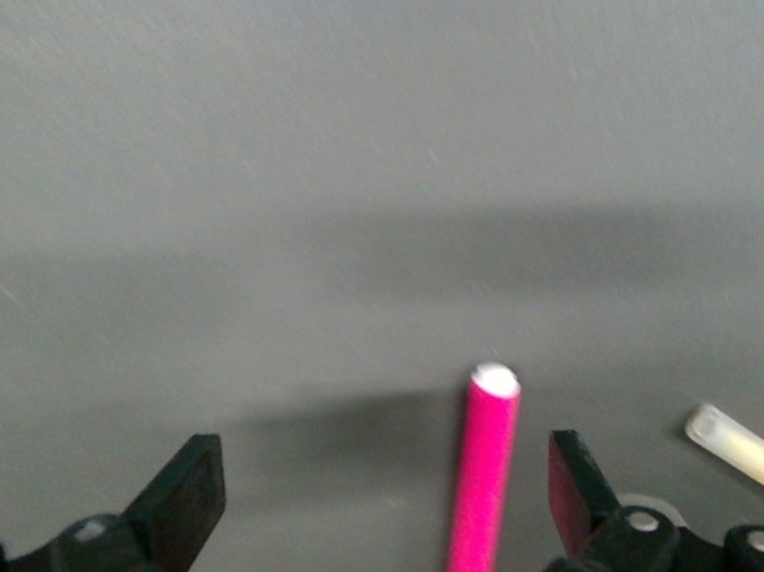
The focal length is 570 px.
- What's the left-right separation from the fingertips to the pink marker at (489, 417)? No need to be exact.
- 3 cm to the right
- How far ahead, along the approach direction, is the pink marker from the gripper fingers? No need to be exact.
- about 4 cm
